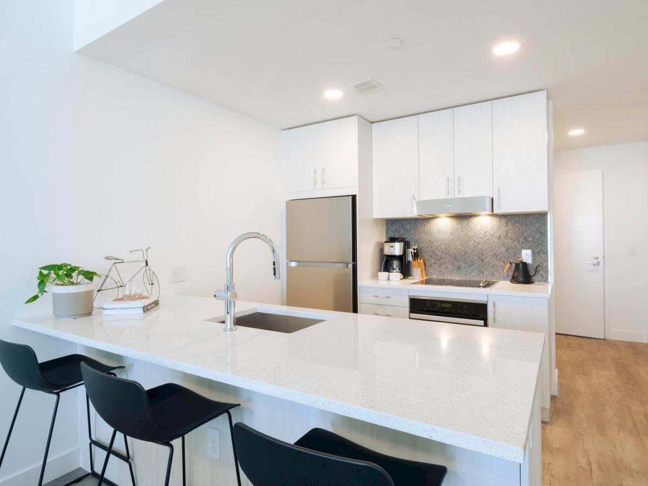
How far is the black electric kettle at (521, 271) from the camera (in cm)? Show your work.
Edge pixels: (503, 271), (538, 271)
Actual size ≈ 28.5 cm
Apparent size = 538 - 503 = 35 px
Focal length ≈ 380 px
Distance from the camera = focal length · actual size / apparent size = 380 · 28.5 / 35 = 309.4 cm
